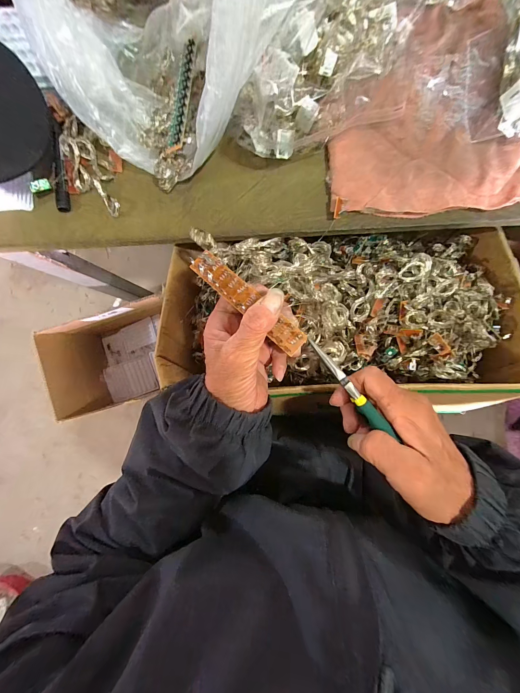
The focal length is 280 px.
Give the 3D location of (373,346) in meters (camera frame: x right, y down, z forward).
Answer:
(0.130, 0.000, 0.323)

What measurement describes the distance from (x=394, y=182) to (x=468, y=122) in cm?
10.5

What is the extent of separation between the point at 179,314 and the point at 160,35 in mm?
327

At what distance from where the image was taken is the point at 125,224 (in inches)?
13.82

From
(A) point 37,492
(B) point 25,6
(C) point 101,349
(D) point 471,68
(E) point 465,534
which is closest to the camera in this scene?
(E) point 465,534

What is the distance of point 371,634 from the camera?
0.474ft

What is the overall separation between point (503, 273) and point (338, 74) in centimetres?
30.1

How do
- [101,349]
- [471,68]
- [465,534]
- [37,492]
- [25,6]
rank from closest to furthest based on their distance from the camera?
[465,534] < [25,6] < [471,68] < [101,349] < [37,492]

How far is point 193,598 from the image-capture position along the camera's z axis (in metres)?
0.19

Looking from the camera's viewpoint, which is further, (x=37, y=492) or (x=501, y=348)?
(x=37, y=492)

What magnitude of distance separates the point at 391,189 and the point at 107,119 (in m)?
0.33

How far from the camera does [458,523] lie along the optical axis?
7.58 inches

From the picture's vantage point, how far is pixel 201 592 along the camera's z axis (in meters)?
0.19

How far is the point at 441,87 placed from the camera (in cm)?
31.2

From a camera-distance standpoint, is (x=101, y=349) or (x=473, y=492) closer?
(x=473, y=492)

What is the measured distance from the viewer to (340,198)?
31.2cm

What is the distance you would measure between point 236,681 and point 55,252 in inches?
28.30

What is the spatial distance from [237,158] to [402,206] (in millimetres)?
201

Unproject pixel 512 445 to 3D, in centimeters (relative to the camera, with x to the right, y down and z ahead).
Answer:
(45.7, 17.7, 51.2)

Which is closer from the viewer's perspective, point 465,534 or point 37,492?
point 465,534

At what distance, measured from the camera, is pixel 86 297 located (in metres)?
1.13

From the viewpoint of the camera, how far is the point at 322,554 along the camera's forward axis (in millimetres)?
194

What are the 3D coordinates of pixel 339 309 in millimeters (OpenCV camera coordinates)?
(72, -34, 257)
